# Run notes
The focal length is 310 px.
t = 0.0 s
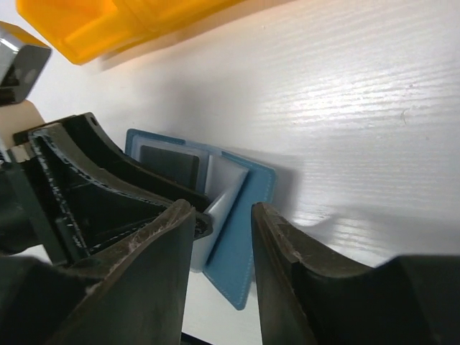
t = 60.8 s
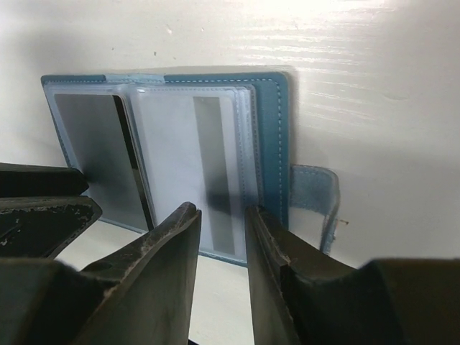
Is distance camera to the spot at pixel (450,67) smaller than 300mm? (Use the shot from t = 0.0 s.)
Yes
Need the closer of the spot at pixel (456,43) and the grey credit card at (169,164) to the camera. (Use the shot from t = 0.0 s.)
The spot at pixel (456,43)
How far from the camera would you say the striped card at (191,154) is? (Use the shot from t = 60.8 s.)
Approx. 157mm
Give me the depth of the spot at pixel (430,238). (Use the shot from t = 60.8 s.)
Approx. 126mm
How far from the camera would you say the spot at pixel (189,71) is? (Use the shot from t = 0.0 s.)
Approx. 267mm
